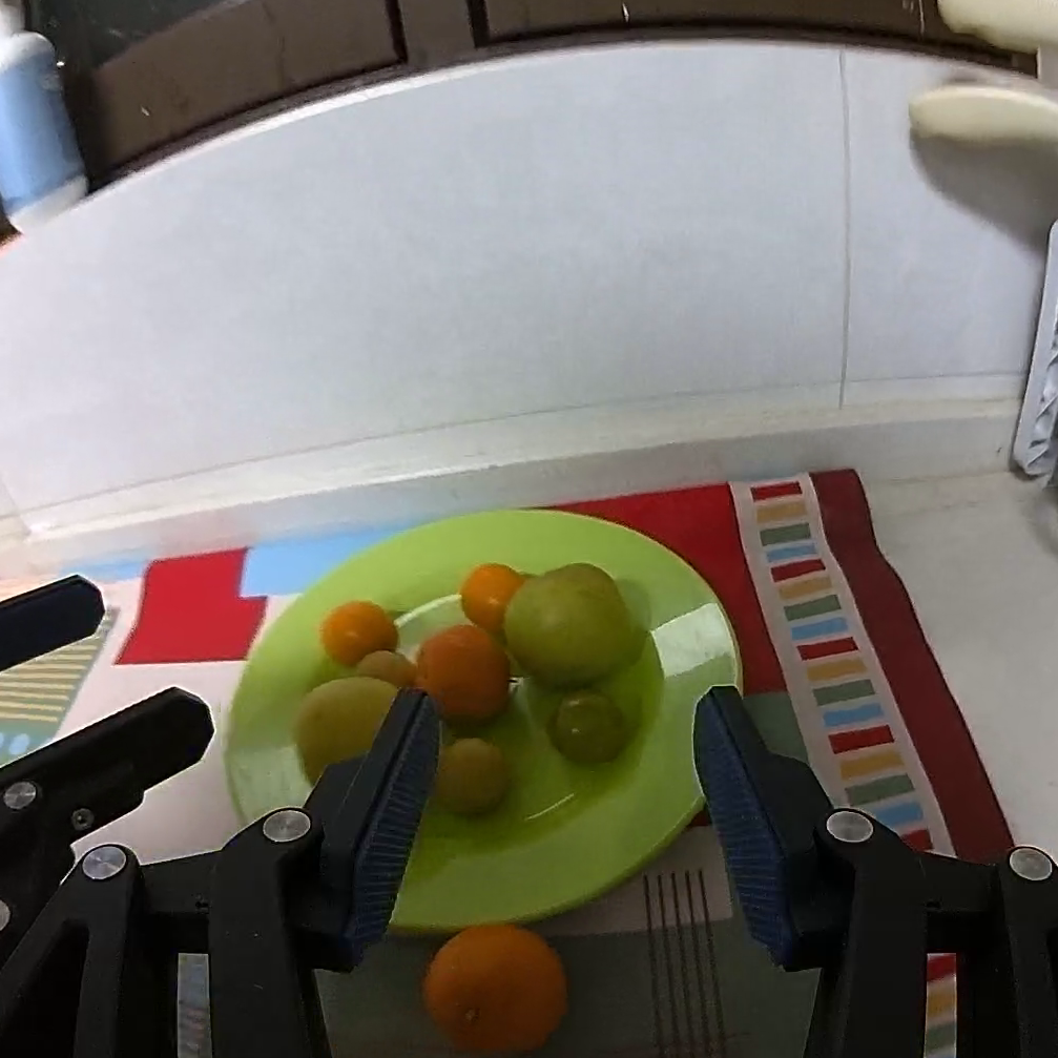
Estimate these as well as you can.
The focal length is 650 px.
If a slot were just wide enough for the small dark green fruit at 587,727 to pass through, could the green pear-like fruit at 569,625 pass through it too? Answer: no
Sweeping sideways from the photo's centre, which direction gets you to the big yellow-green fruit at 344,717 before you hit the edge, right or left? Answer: left
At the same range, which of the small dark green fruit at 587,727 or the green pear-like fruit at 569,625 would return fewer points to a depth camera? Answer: the small dark green fruit
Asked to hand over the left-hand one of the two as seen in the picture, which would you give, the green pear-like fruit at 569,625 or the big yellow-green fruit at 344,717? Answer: the big yellow-green fruit
